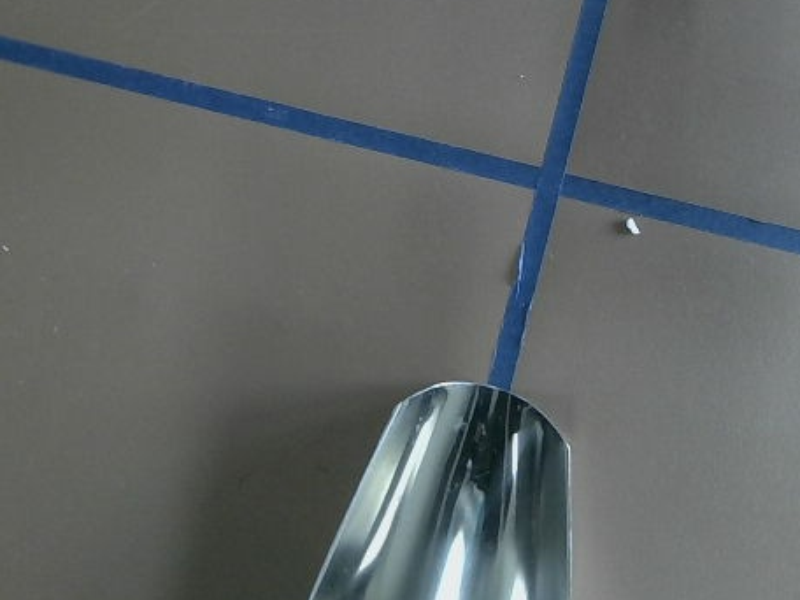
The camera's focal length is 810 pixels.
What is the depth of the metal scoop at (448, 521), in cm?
31.4
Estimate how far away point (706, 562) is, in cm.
32.7
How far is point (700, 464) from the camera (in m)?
0.330
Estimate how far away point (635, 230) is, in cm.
33.9
